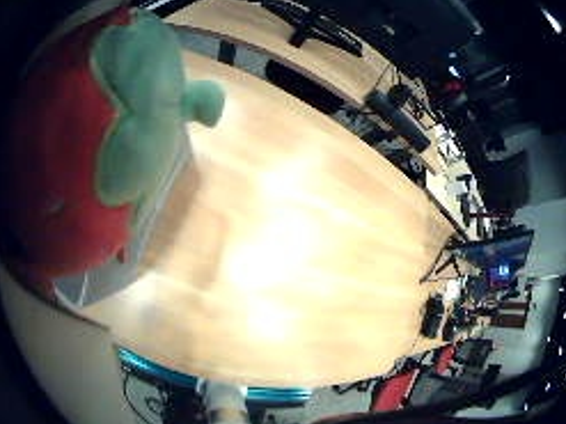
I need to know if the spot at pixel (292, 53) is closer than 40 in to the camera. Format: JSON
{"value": true}
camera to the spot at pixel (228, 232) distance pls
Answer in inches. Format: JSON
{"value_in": 13.6}
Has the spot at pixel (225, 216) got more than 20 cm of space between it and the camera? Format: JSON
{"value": true}
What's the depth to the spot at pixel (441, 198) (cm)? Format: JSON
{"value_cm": 71.5}
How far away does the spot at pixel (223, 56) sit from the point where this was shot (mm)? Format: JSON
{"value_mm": 738}
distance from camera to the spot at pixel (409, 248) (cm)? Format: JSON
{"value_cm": 50.8}
